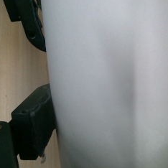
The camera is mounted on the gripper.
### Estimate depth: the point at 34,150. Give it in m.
The camera sees the point at 34,150 at a depth of 0.071 m.

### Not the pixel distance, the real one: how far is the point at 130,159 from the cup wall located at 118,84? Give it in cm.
As the crow flies, the point at 130,159 to the cup wall located at 118,84 is 3.1 cm.

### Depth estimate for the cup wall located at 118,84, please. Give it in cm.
The cup wall located at 118,84 is at a depth of 5.8 cm.

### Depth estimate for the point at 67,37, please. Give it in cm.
Relative to the camera, the point at 67,37 sits at a depth of 6.2 cm.

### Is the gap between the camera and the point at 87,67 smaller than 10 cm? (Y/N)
Y

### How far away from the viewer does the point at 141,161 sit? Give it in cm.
The z-distance from the camera to the point at 141,161 is 6.1 cm.

